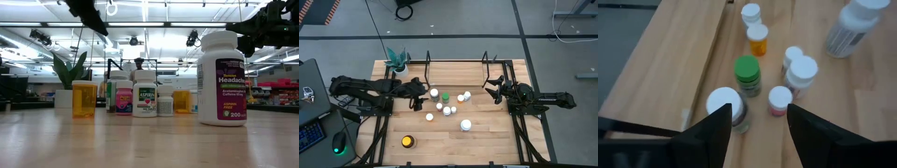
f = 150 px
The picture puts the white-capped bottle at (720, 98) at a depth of twenty-two centimetres.
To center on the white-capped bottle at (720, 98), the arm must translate left.
